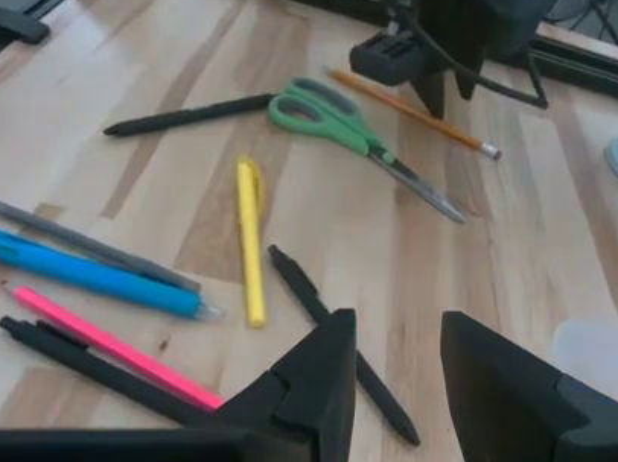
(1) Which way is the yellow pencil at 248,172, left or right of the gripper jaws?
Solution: left
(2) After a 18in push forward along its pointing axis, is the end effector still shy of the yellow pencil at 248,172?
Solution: no
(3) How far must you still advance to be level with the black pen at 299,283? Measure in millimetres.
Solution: ~176mm
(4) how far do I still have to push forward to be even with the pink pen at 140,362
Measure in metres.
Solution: ~0.112m
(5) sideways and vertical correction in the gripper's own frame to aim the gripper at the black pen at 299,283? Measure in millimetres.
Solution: left 44mm, down 72mm
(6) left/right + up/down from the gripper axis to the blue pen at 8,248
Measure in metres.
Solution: left 0.192m, down 0.037m
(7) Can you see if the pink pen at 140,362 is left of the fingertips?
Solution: yes
